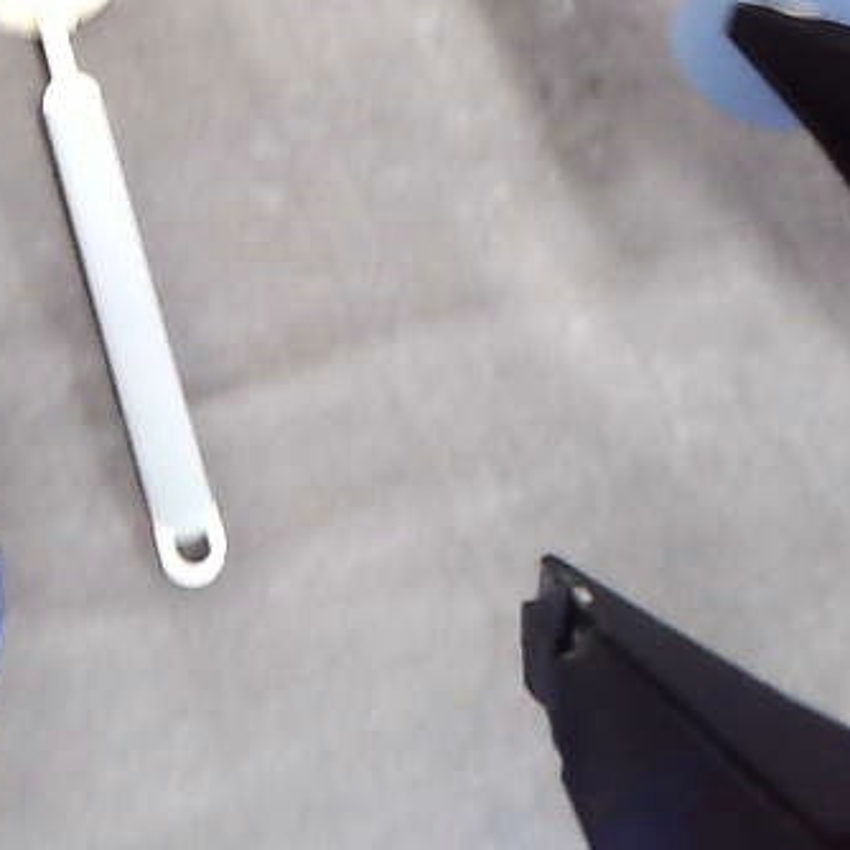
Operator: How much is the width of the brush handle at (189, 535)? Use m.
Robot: 0.019 m
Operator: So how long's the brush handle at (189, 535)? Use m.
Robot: 0.174 m
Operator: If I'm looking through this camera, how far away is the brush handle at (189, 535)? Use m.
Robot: 0.345 m
